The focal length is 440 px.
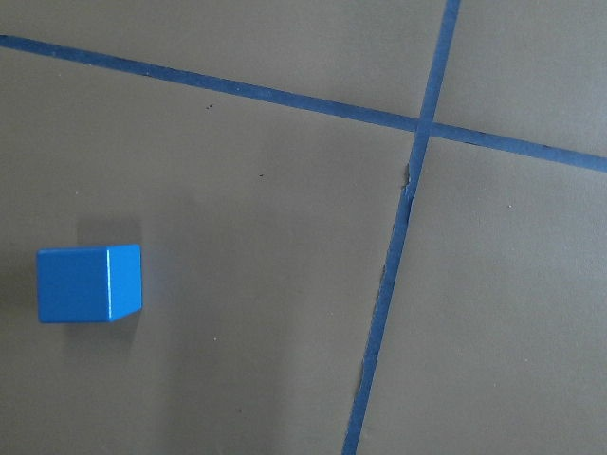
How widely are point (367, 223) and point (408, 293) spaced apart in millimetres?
60

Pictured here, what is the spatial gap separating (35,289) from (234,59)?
0.236 metres

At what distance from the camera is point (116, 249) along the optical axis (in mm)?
297

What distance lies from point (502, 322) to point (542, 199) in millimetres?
94

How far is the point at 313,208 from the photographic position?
1.071 feet

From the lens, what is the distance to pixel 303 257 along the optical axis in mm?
327

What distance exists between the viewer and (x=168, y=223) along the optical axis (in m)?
0.334

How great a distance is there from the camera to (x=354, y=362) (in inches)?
12.81

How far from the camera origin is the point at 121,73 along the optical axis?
1.100ft

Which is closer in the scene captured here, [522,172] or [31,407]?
[522,172]

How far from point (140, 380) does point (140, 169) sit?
162 millimetres

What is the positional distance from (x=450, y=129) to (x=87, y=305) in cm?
27.9

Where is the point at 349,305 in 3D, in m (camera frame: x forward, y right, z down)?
(0.325, 0.033, 0.059)

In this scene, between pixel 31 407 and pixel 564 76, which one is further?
pixel 31 407

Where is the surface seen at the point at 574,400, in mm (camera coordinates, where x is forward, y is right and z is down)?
(316, 195, 127)

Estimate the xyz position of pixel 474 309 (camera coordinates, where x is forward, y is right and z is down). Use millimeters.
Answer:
(320, 124, 61)

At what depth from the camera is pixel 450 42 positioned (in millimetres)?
320

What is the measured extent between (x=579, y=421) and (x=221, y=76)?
0.365m

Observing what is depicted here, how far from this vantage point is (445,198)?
1.053ft

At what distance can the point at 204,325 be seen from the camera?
0.332m
